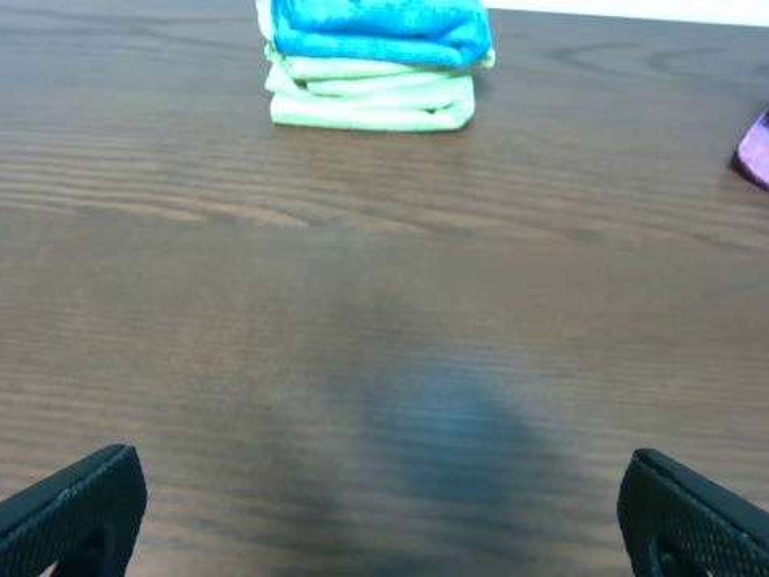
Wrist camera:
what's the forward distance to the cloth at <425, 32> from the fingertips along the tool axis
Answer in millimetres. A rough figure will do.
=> 323 millimetres
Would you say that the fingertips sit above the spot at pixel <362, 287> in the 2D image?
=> no
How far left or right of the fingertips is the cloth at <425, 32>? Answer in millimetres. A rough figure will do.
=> 32 millimetres to the right
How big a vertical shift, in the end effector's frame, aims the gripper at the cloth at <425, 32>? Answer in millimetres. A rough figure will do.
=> 74 millimetres up
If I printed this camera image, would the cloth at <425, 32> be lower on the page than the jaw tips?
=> no
